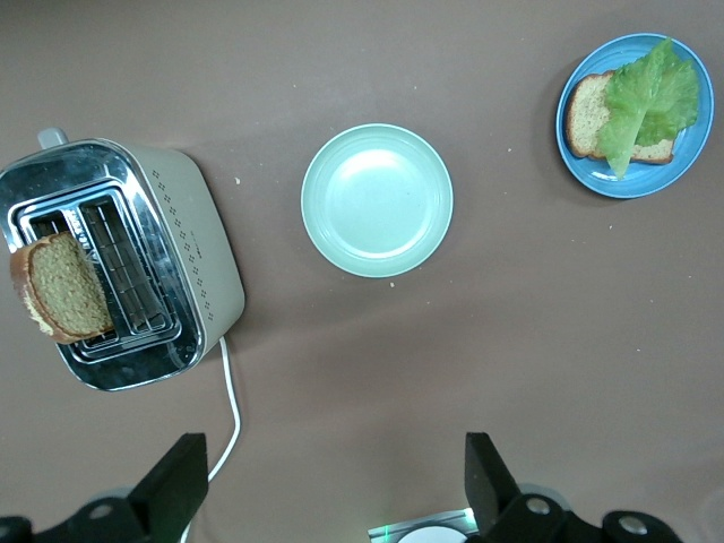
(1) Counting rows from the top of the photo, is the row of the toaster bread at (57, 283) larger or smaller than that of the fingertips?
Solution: Smaller
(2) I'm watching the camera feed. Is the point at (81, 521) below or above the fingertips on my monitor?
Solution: Below
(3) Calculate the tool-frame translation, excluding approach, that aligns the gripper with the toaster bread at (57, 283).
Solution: Left 11.1 in, then up 1.3 in
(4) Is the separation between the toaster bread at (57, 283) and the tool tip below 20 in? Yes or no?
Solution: Yes
